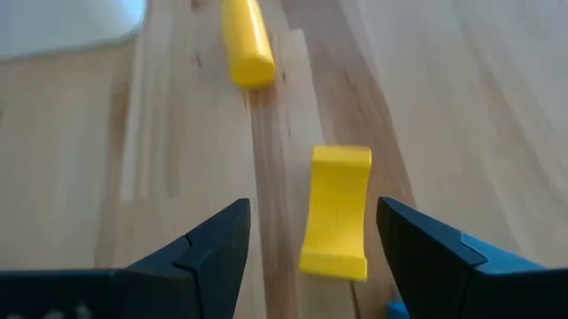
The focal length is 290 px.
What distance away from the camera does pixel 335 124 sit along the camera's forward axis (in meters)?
0.18

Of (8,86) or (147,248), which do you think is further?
(8,86)

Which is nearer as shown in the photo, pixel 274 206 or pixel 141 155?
pixel 274 206

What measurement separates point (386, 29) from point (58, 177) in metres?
0.25

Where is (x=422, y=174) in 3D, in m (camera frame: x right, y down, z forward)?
(0.077, 0.008, 0.166)

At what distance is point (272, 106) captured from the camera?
194 millimetres

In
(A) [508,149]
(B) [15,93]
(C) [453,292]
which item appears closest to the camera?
(C) [453,292]

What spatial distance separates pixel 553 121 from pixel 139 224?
255mm

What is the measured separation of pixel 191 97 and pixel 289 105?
0.07 m

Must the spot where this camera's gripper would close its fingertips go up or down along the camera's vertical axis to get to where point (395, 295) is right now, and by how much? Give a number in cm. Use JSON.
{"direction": "down", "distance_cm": 5.0}

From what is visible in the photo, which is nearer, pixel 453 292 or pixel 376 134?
pixel 453 292

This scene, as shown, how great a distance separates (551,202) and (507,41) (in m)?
0.11

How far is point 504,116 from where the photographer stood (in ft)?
0.57

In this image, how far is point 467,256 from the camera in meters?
0.06

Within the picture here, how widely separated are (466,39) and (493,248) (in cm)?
18.3

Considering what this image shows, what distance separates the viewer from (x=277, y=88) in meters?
0.20

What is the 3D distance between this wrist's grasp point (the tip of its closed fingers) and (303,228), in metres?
0.06

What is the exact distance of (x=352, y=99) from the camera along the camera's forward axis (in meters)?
0.19

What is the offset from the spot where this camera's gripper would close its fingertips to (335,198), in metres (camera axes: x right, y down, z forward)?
(0.013, 0.001, 0.038)

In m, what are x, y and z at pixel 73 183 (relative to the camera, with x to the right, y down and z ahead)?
(-0.144, 0.015, 0.189)

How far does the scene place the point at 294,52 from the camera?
209 millimetres

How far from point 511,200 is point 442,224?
0.11 m

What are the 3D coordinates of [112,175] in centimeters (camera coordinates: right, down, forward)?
(-11.7, 1.0, 18.8)

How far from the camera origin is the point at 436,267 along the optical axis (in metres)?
0.07

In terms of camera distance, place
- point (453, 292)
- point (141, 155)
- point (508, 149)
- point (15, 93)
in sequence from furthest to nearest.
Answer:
point (15, 93), point (141, 155), point (508, 149), point (453, 292)

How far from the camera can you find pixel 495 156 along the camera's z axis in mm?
166

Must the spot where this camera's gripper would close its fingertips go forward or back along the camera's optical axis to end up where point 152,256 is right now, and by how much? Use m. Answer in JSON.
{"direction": "back", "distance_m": 0.044}
